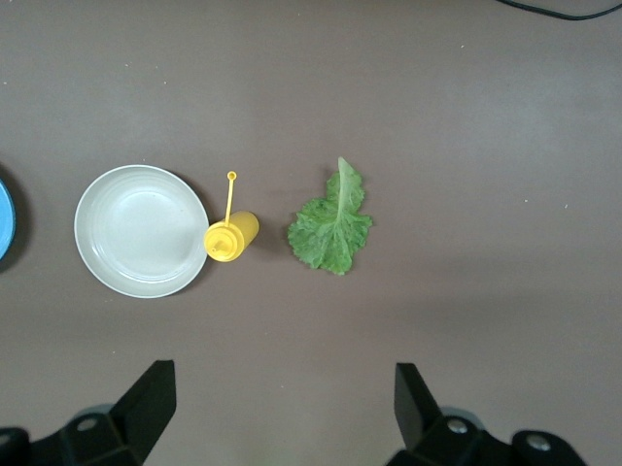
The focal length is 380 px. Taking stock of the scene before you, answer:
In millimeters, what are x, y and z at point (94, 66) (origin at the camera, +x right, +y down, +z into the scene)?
(-313, -241, 532)

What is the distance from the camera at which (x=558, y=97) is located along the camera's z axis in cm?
55.0

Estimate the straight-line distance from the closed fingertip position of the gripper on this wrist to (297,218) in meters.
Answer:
0.406

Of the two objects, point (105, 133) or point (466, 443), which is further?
point (105, 133)

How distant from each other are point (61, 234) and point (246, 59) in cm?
38.4

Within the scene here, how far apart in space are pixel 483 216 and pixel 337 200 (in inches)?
8.99

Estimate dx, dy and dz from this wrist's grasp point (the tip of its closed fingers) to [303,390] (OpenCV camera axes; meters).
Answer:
(-0.005, 0.198, 0.454)

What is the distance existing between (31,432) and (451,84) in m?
0.869

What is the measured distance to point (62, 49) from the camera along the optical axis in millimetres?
528

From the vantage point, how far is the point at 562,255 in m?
0.588

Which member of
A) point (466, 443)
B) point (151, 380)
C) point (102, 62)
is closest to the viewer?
point (466, 443)

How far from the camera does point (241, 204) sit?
0.568 m

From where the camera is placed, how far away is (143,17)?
522mm

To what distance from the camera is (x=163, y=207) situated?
0.561m

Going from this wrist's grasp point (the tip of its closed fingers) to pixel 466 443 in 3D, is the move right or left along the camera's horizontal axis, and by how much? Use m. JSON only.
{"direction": "right", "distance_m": 0.051}

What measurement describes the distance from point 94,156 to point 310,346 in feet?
1.437

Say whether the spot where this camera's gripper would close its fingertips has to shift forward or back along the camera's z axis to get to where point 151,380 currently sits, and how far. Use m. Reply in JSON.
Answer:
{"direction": "back", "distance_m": 0.033}

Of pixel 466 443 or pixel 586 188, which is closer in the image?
pixel 466 443

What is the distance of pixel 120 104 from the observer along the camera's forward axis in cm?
54.1

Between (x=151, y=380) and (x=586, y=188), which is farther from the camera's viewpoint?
(x=586, y=188)

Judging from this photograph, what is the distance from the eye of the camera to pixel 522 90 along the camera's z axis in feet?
1.796

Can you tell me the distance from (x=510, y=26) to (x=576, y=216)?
11.85 inches

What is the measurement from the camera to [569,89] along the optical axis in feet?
1.800

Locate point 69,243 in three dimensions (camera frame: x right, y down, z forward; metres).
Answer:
(-0.375, 0.013, 0.573)

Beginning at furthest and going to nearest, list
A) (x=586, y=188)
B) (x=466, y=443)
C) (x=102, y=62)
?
(x=586, y=188) > (x=102, y=62) > (x=466, y=443)

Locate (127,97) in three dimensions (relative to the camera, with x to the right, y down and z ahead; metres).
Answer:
(-0.269, -0.199, 0.540)

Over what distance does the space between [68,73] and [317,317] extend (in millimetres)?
514
